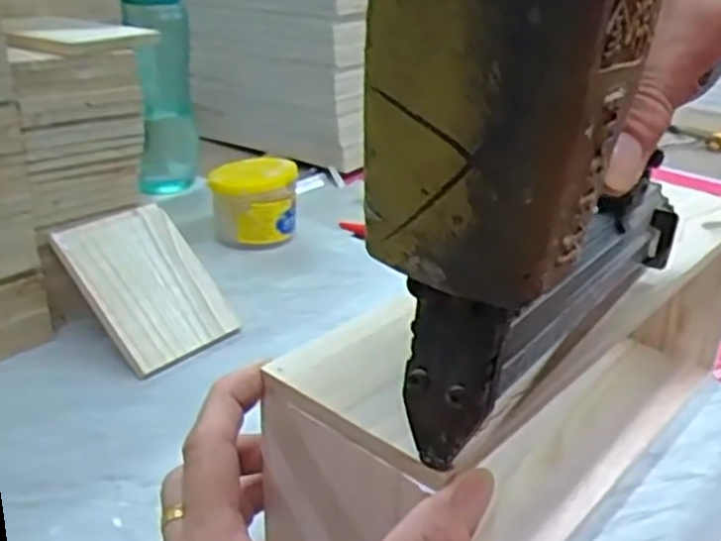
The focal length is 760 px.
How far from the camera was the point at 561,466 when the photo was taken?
42.3cm

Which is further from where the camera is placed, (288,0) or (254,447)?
(288,0)

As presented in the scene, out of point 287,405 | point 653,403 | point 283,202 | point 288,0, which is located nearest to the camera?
point 287,405

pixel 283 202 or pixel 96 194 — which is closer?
pixel 96 194

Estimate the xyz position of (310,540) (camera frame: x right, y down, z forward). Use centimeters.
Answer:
(-2.1, 11.1, 31.2)

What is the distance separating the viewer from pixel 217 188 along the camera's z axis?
0.677 meters

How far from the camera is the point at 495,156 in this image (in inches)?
6.97

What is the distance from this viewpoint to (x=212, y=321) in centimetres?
54.9

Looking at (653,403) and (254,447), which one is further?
(653,403)

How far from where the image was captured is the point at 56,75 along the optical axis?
49.3 cm

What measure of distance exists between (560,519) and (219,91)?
32.31 inches

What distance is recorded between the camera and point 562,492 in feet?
1.328

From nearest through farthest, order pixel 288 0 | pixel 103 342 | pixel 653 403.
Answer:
1. pixel 653 403
2. pixel 103 342
3. pixel 288 0

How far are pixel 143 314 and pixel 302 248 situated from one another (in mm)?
210

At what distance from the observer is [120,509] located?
39.7 cm

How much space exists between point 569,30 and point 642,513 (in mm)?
325

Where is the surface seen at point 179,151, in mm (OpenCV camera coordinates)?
(-213, -141, 895)

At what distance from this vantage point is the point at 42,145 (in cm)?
50.0

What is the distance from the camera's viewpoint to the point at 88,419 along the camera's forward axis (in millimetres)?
463

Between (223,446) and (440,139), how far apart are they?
0.145m

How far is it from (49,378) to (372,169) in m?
0.371

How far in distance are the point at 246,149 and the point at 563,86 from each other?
2.988 feet

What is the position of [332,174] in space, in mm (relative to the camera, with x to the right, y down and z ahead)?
(-35, -118, 942)
